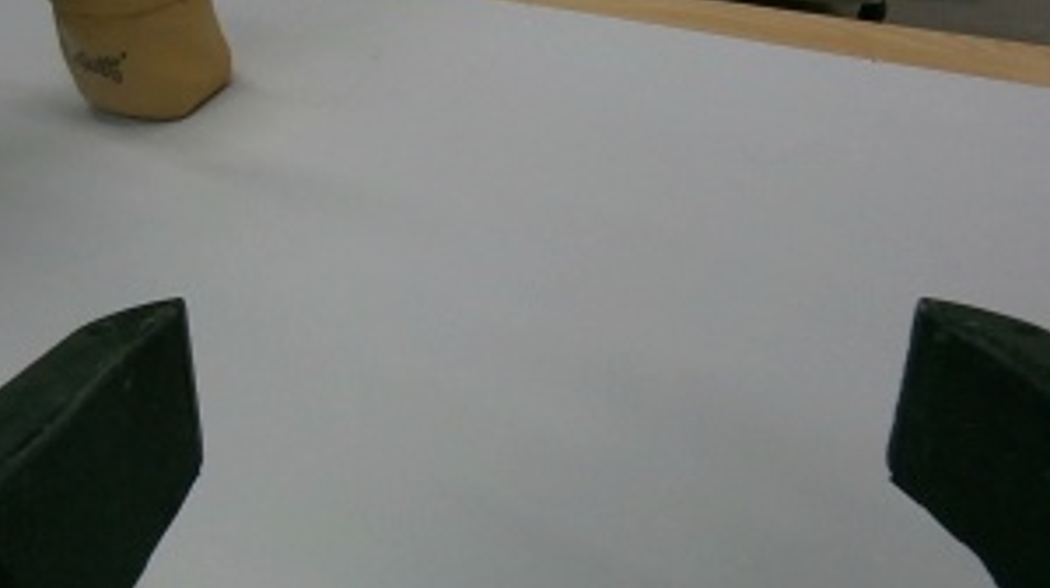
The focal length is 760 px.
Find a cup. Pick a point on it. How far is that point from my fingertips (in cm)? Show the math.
Where the fingertips would meet: at (534, 323), depth ≈ 11.2 cm
Cup: at (145, 43), depth ≈ 36.9 cm
Forward = object depth - fingertip depth = 36.9 - 11.2 = 25.7 cm
Right of the fingertips ≈ -16.9 cm
Down from the fingertips ≈ -12.1 cm
Distance = √(forward² + right² + down²) = √(25.7² + (-16.9)² + (-12.1)²) = 33.1 cm
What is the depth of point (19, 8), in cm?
54.5
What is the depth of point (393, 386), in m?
0.250
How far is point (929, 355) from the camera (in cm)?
8.4
